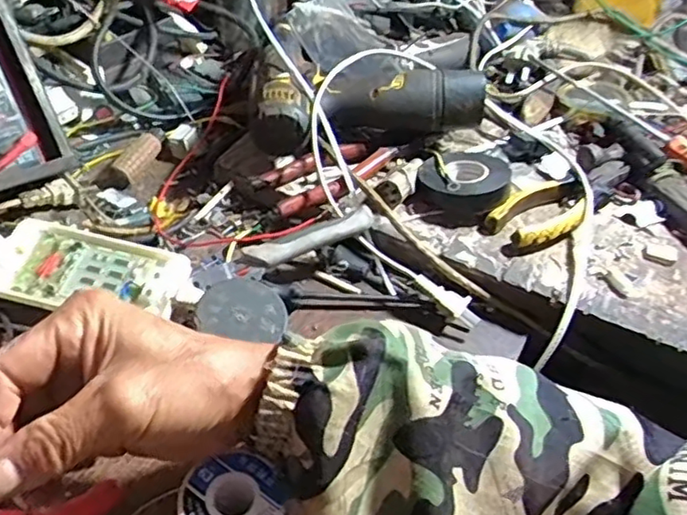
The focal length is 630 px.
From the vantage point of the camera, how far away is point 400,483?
303mm

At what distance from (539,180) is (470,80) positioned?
0.11 meters

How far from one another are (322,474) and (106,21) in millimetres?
489

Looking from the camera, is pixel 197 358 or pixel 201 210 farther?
pixel 201 210

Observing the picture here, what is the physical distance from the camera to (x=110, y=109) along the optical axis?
0.59m

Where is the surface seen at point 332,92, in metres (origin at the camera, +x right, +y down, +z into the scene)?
(-0.009, -0.139, 0.531)

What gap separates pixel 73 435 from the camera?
0.26 meters

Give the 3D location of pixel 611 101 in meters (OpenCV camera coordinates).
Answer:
(0.261, -0.153, 0.618)

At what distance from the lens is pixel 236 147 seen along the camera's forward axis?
545 millimetres

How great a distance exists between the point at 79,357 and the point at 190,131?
0.33 meters

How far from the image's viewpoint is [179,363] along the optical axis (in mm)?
283

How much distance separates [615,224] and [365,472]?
342mm

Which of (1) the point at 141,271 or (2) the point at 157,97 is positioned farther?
(2) the point at 157,97

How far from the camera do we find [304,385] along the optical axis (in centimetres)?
29.4

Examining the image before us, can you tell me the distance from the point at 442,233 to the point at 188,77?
31.9cm

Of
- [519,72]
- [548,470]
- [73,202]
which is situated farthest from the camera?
[519,72]

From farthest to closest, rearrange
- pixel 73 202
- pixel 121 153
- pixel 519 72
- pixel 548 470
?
pixel 519 72 → pixel 121 153 → pixel 73 202 → pixel 548 470

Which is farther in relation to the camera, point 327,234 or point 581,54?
point 581,54

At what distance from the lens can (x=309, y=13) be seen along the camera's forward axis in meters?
0.66

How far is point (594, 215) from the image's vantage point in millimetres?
531

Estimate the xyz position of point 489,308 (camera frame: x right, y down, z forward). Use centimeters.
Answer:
(11.1, 3.9, 48.1)

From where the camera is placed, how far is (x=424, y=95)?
1.706ft

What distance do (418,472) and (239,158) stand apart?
0.33 meters
